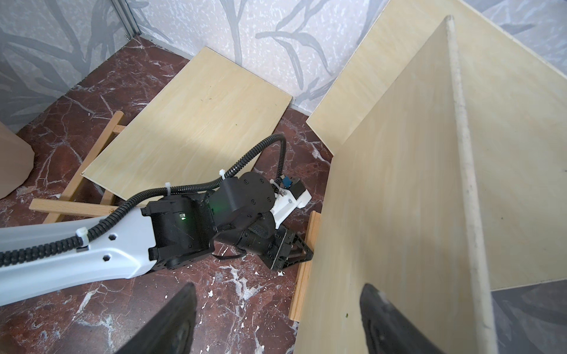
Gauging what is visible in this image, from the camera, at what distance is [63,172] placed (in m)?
0.456

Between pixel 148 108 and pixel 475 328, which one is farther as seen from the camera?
pixel 148 108

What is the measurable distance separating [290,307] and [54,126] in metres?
0.691

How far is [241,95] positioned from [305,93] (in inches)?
7.24

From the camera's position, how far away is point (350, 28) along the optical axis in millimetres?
402

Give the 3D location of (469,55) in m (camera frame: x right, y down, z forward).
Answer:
(0.285, -0.170, 0.293)

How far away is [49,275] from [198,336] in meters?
0.294

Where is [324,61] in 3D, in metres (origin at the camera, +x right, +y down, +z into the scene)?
(0.113, -0.262, 0.478)

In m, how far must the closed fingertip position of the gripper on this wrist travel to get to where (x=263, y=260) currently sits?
0.250

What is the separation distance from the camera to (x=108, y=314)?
36.5cm

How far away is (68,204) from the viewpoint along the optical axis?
0.378 meters

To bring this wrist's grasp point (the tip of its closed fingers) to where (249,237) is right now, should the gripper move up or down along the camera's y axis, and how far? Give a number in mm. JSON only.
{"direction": "down", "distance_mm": 32}

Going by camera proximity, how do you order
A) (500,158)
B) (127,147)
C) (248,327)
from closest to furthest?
(500,158) < (248,327) < (127,147)

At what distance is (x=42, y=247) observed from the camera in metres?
0.155

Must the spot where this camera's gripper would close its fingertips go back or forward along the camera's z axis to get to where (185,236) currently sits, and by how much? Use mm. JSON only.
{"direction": "forward", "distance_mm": 135}

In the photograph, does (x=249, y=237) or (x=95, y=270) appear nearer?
(x=95, y=270)

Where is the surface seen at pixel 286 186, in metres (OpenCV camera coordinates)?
(0.018, 0.014, 0.359)

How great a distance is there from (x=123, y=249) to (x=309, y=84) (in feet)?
1.719

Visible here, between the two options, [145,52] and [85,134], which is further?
[145,52]

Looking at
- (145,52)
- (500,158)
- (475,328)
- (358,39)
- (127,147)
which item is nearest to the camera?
(475,328)

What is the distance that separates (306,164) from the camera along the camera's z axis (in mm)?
525

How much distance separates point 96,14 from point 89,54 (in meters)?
0.106

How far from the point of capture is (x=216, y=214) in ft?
0.797

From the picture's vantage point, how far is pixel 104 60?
63.9 cm

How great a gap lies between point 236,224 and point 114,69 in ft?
2.094

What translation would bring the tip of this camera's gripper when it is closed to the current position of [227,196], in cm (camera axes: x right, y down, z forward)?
(-5.8, -3.1, 13.8)

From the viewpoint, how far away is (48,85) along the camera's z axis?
0.546 meters
